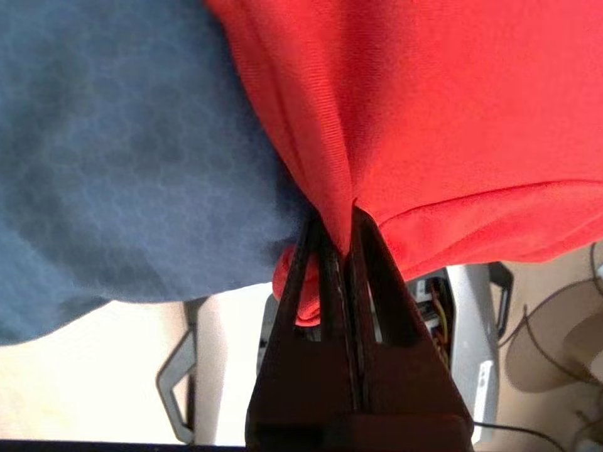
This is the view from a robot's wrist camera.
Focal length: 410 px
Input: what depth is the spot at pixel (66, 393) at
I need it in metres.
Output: 0.761 metres or so.
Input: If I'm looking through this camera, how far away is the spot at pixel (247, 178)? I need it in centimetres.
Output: The spot at pixel (247, 178) sits about 11.9 centimetres away.
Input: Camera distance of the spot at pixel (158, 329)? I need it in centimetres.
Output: Around 77.5 centimetres.
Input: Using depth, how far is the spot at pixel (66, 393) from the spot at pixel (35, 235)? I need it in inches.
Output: Just about 32.0 inches.
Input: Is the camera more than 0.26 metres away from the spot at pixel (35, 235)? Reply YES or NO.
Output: NO.
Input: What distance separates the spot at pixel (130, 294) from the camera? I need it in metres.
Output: The spot at pixel (130, 294) sits about 0.144 metres away.
